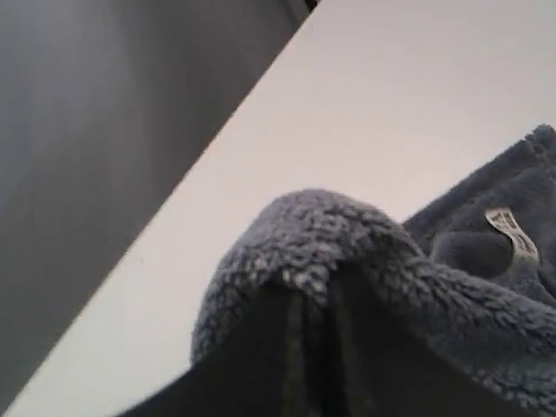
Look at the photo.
What depth would a depth sensor at the camera report for the point at <105, 138> (meters)? Number only.

0.968

distance from camera to the point at <410, 55> (meters)? Number only.

0.546

Estimate the camera's range to the point at <361, 268>. Report lengths in meters. Number only.

0.117

